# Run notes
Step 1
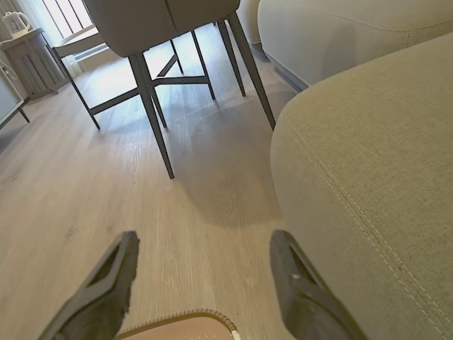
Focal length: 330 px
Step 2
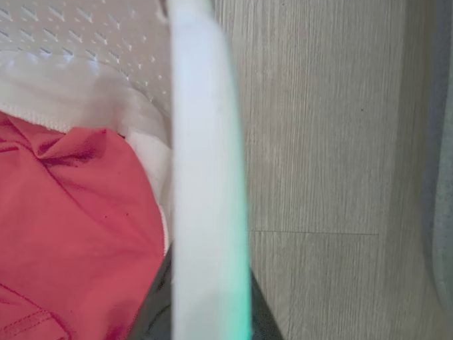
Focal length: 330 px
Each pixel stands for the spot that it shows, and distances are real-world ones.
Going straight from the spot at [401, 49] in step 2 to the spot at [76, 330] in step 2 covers 35.9 cm.
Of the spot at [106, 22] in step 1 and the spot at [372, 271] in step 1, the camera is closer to the spot at [372, 271] in step 1.
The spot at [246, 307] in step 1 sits 64.7 cm from the camera.
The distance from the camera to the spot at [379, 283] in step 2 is 33.2 cm.
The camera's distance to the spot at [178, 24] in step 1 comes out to 93.7 cm.
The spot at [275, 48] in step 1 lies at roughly 148.4 cm from the camera.
